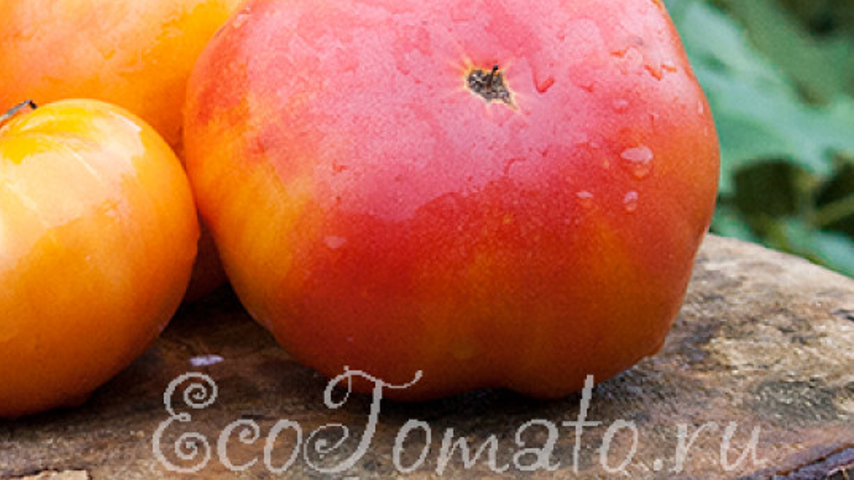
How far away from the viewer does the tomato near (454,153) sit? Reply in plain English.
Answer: The camera is separated from the tomato near (454,153) by 42.1 centimeters.
